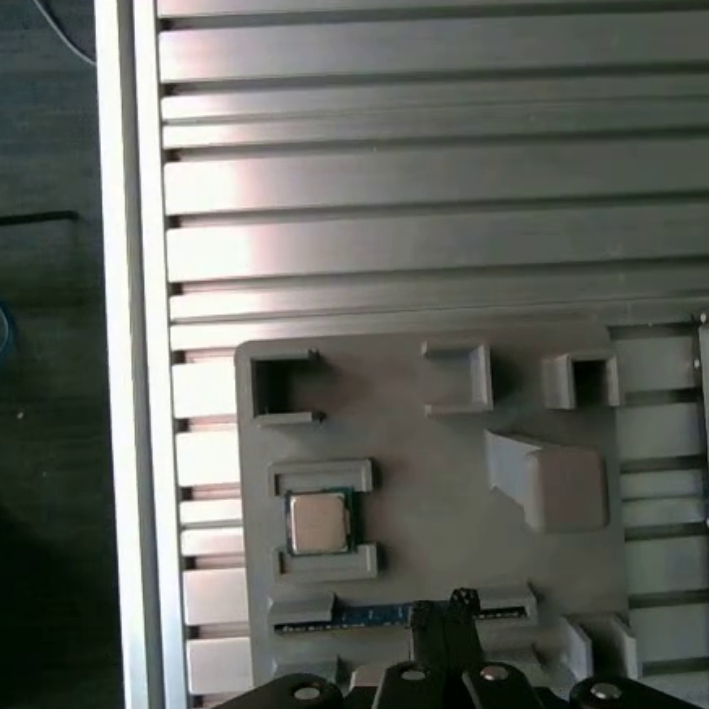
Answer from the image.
**Question:** How far is the grey fixture plate located at (421, 466) from where the picture was taken?
**Answer:** About 14.6 inches

**Question:** The cpu located at (318, 524) — how wide is it in reality?
**Answer:** About 1.3 inches

